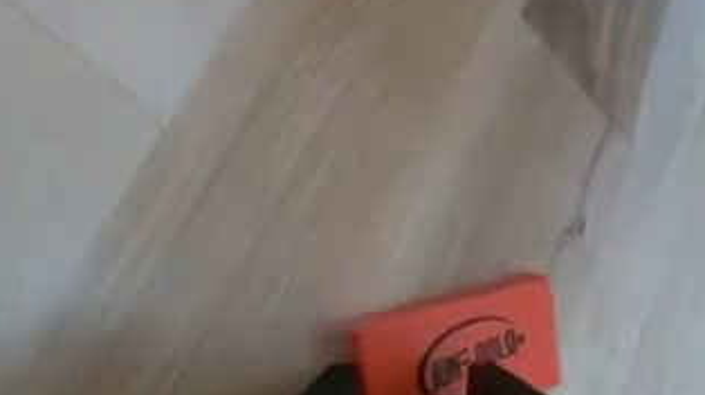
Query: Do you think the point at (41, 113) or the point at (537, 380) is closer to the camera?
1: the point at (537, 380)
2: the point at (41, 113)
Result: 2
Query: What's the camera's distance to the point at (30, 140)?
1: 0.021 meters
2: 0.042 meters
3: 0.082 meters
4: 0.162 meters
Result: 3
Query: Order the point at (420, 72) and the point at (663, 205) by distance to the camera: which is closest?
1: the point at (663, 205)
2: the point at (420, 72)
Result: 2
